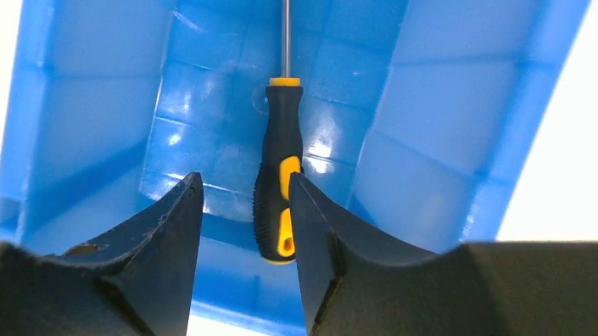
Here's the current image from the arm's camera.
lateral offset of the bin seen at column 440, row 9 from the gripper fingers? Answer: About 89 millimeters to the right.
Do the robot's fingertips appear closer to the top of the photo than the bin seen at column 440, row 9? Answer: No.
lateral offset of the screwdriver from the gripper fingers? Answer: About 18 millimeters to the right.
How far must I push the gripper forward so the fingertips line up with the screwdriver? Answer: The screwdriver is 32 millimeters ahead.
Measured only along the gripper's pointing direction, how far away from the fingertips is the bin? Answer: Roughly 69 millimeters.
